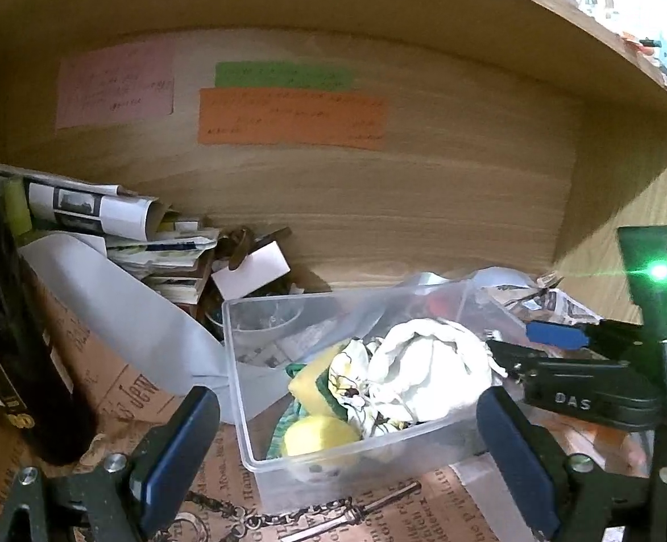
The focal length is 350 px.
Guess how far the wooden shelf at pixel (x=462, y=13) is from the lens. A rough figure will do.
The wooden shelf at pixel (x=462, y=13) has a depth from the camera of 0.19 metres.
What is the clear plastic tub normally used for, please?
Storing or holding items
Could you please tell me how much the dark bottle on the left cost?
I can't tell its price from the photo
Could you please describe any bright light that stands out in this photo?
A bright green light glows at the right side of the photo.
